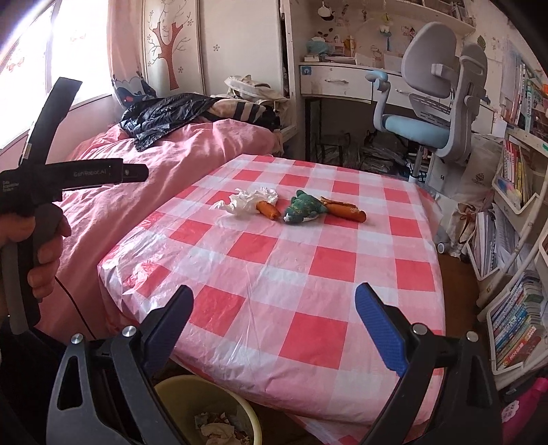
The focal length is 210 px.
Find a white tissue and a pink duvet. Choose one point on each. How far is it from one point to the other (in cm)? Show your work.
White tissue: at (242, 203), depth: about 35.3 cm
Pink duvet: at (101, 215), depth: about 30.9 cm
Offset across the image: about 28.2 cm
Depth offset = 35.3 - 30.9 = 4.4 cm
Straight-line distance = sqrt(offset across the image^2 + depth offset^2) = sqrt(28.2^2 + 4.4^2) = 28.5 cm
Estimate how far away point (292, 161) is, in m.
0.538
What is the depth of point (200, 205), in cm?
39.1
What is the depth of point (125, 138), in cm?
92.8
